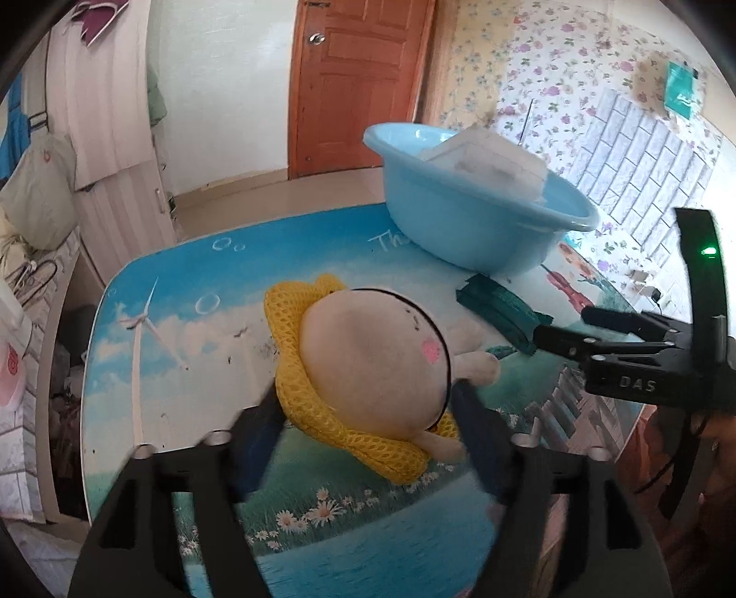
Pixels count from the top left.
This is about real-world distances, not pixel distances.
est. distance the point at (305, 423) to the point at (447, 217): 17.6cm.
est. distance the point at (535, 512) to the point at (344, 133): 186.3cm.
est. distance the point at (388, 252) to the point at (507, 89): 160.7cm.
the point at (535, 512) depth: 4.3cm.
